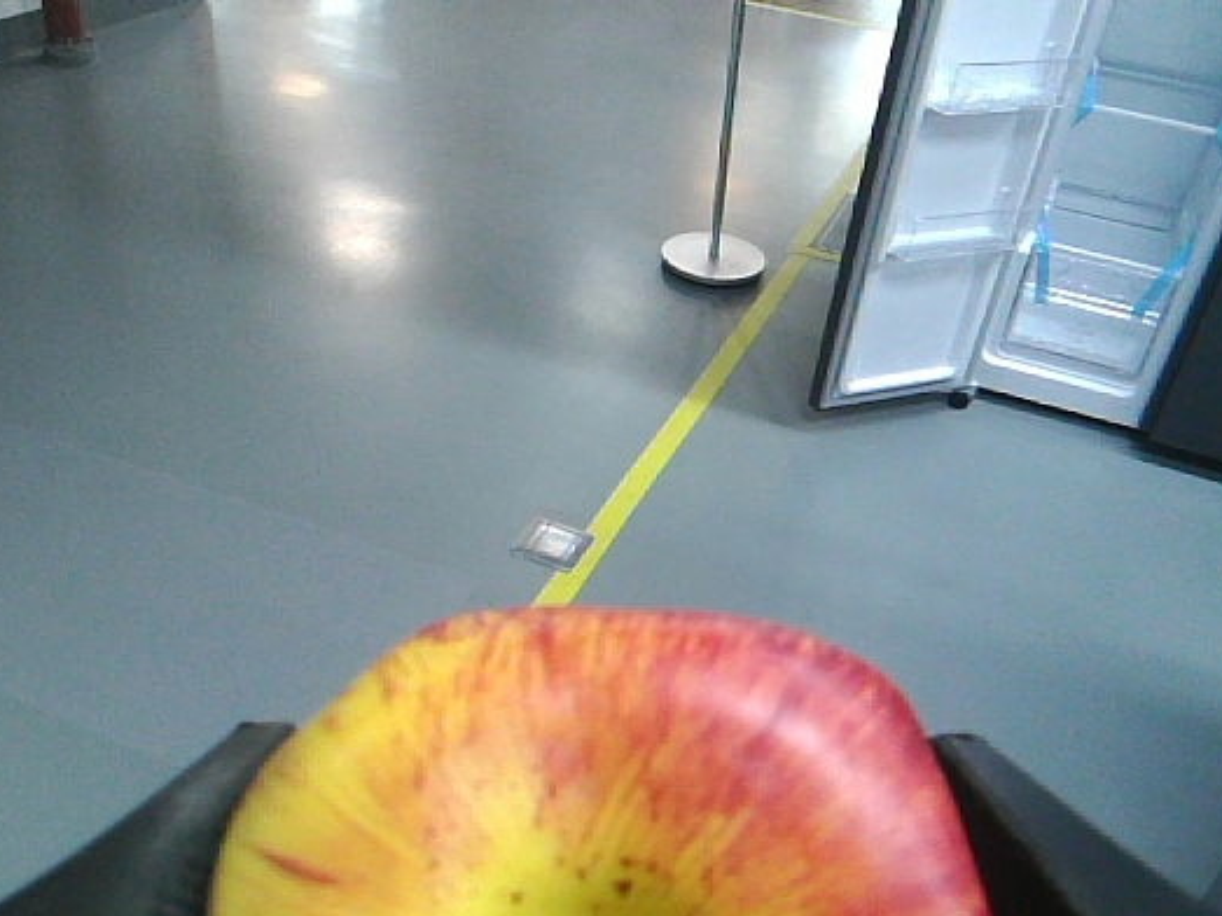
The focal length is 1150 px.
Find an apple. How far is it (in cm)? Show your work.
Location: (589, 865)
Edges: (220, 864), (973, 864)
Span in pixels = 973 − 220 = 753 px
Actual span ≈ 6.0 cm
Depth = focal length × actual span ÷ span in pixels = 1150 × 6.0 ÷ 753 = 9.2 cm
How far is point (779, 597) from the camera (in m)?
1.952
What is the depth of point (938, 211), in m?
2.152
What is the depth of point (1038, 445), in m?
2.421
